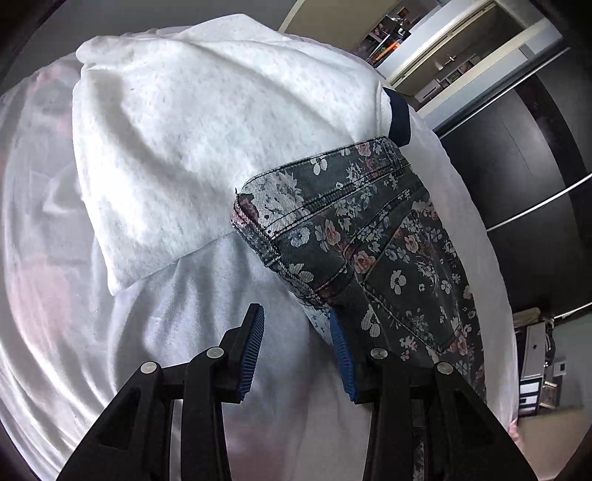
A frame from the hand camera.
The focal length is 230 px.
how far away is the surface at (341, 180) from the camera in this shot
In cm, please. It's about 16.8 centimetres away.
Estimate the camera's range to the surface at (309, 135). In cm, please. Roughly 15.7 centimetres from the viewpoint.
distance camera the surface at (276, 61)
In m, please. About 0.146 metres.
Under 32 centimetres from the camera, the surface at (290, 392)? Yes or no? yes
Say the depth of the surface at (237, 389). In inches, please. Estimated at 2.6 inches.
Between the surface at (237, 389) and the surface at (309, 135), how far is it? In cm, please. 16.4 centimetres
